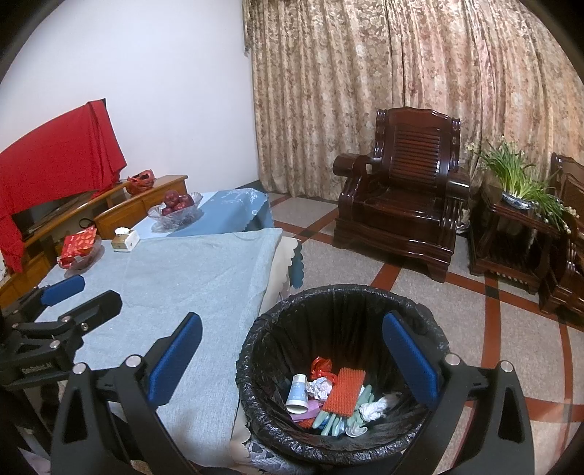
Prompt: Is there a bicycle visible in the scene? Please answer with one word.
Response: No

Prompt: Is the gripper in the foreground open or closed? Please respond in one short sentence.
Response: The gripper is open.

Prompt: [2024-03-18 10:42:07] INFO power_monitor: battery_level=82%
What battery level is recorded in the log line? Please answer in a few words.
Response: 82%

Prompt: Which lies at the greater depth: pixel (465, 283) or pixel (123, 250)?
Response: pixel (465, 283)

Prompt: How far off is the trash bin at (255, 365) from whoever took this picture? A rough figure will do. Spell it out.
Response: thirty-two centimetres

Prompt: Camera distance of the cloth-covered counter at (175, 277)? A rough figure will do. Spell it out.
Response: fifty-six centimetres

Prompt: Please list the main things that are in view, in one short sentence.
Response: The view contains a black-lined bin with assorted items, a cloth-covered table, dark wooden chairs, a potted plant, patterned curtains and a red cloth.

